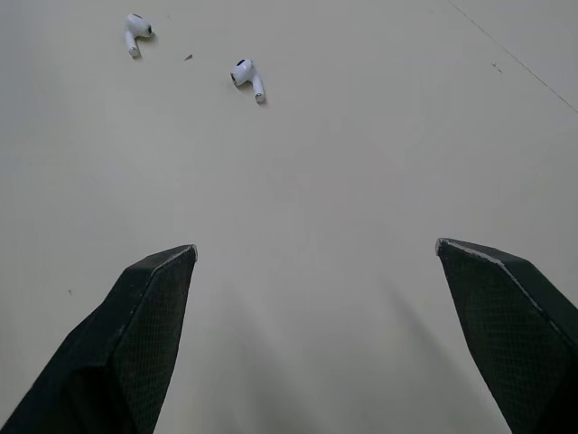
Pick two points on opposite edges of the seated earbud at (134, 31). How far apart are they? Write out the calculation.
Actual span ≈ 2.0 cm
Edges: (126, 45), (143, 19)
Span in pixels = √((143 − 126)² + (45 − 19)²) = 31 px
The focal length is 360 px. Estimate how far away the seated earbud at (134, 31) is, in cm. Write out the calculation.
Depth = focal length × actual span ÷ span in pixels = 360 × 2.0 ÷ 31 = 23.2 cm
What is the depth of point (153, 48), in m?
0.230
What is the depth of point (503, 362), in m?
0.072
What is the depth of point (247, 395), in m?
0.124
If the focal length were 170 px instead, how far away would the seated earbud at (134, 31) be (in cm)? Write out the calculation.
Depth = focal length × actual span ÷ span in pixels = 170 × 2.0 ÷ 31 = 11.0 cm
